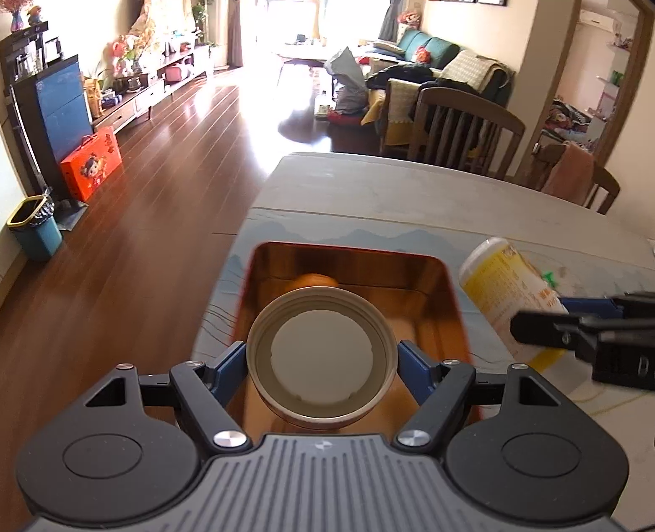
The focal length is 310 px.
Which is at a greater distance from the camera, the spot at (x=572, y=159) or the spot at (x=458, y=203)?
spot at (x=572, y=159)
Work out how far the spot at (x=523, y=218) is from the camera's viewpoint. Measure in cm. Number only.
47.8
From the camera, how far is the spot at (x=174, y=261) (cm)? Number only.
129.2
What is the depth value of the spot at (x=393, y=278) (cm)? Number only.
31.2
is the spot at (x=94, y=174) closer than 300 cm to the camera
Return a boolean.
True
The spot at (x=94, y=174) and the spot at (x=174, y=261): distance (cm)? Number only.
99.8
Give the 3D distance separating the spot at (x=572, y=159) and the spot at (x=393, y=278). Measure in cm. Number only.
102.9
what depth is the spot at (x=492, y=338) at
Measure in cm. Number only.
30.6
